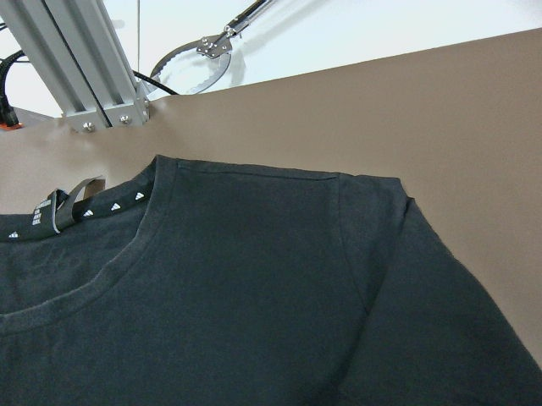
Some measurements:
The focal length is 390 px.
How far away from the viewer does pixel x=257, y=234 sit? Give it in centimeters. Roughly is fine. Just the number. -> 28
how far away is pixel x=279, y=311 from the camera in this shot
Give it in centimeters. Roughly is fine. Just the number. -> 25
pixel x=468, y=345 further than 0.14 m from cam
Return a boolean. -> True
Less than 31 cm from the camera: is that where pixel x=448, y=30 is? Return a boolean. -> False
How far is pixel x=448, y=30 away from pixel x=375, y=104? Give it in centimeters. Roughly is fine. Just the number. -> 27
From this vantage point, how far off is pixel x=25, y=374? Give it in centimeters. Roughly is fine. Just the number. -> 24
